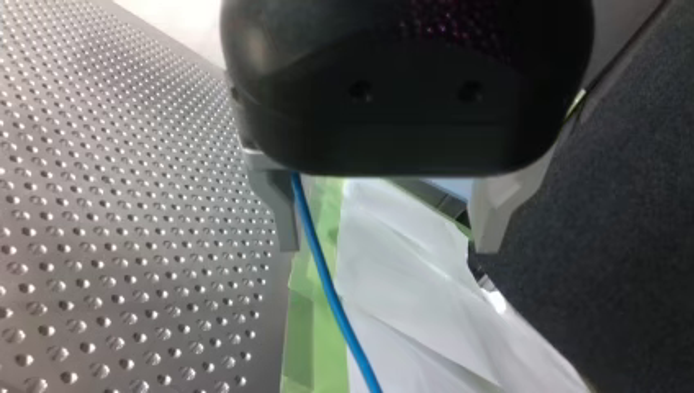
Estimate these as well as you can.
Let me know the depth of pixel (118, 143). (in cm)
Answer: About 41.4 centimetres.
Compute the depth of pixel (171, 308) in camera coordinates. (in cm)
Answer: About 29.8 centimetres.
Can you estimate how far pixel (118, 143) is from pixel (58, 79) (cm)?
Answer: About 9.4 centimetres.
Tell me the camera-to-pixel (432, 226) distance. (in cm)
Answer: About 79.6 centimetres.
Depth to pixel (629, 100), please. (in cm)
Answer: About 72.7 centimetres.
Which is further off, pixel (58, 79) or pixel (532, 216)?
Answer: Pixel (532, 216).
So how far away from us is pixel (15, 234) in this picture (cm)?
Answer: About 27.2 centimetres.
